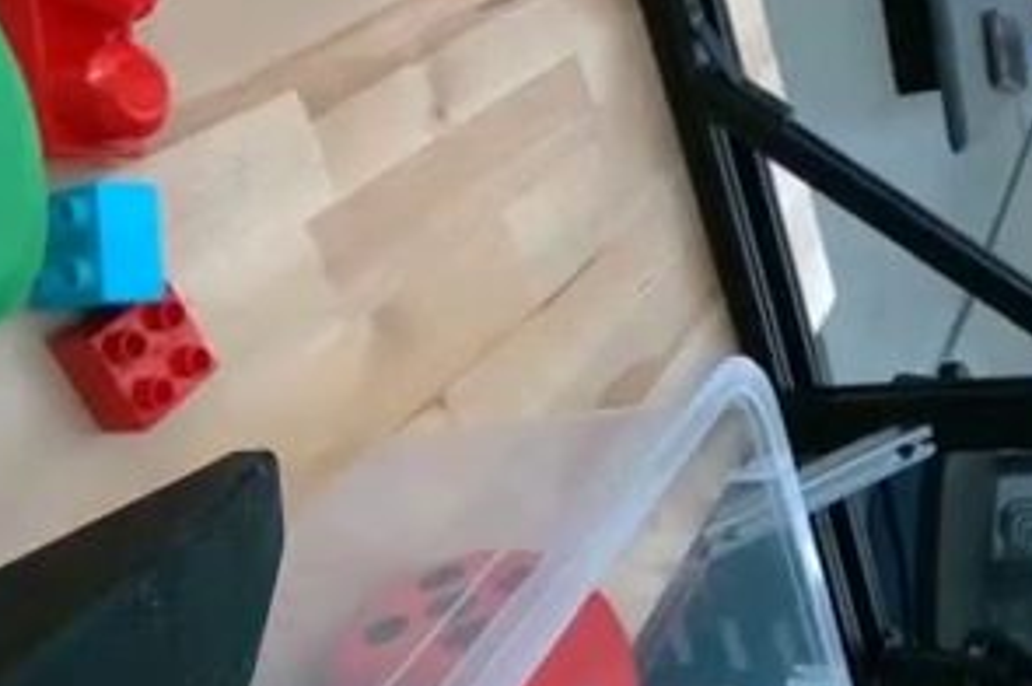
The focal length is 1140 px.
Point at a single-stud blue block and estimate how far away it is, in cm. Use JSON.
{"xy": [106, 250], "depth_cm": 29.3}
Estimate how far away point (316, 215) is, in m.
0.41
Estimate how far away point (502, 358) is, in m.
0.49
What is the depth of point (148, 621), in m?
0.08
